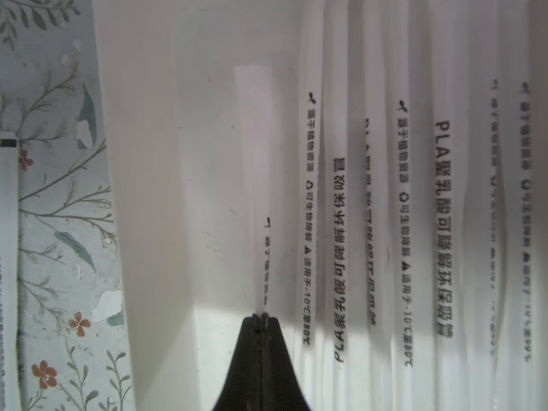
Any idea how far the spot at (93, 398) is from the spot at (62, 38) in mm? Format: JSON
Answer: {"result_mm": 213}
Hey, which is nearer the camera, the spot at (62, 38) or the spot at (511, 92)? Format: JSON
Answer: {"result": "spot at (511, 92)"}
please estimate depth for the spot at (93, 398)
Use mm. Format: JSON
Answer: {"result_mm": 144}
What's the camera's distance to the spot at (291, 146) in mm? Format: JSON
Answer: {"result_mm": 112}
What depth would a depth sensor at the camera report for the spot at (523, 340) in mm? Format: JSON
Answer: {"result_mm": 106}
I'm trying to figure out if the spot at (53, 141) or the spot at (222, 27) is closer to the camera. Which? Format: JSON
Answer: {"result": "spot at (222, 27)"}
